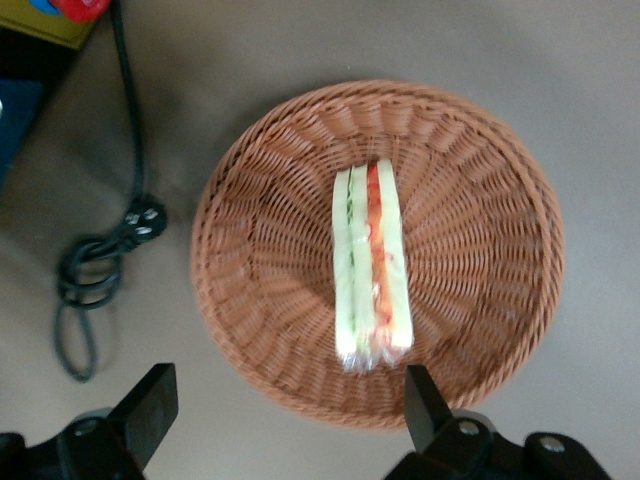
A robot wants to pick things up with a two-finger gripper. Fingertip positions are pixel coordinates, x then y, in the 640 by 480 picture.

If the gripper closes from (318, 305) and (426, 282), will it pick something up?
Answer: Yes

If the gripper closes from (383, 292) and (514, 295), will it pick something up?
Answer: No

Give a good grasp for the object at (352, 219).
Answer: [[313, 301], [429, 276]]

